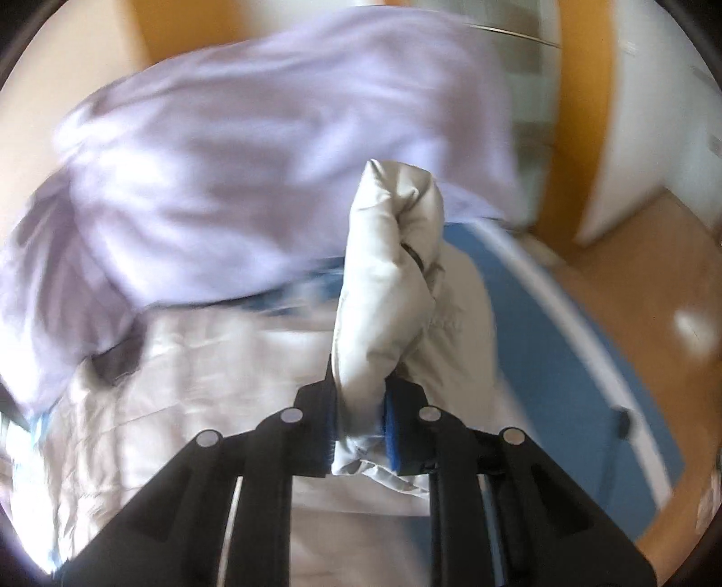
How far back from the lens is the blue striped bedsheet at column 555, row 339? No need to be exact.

roughly 25 cm

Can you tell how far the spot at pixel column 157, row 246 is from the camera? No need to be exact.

roughly 23 cm

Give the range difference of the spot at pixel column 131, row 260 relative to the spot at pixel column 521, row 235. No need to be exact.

roughly -119 cm

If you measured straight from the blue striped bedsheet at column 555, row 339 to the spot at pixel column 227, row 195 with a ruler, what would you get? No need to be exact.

roughly 37 cm

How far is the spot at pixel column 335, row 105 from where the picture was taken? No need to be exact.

roughly 24 cm

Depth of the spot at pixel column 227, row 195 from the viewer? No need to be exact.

roughly 23 cm

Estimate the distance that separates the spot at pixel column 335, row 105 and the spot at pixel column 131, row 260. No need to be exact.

roughly 27 cm

